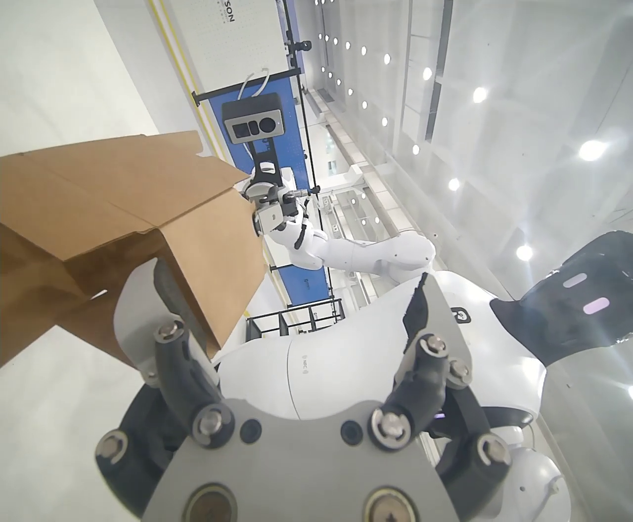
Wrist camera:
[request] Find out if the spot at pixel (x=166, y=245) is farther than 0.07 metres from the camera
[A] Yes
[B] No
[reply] A
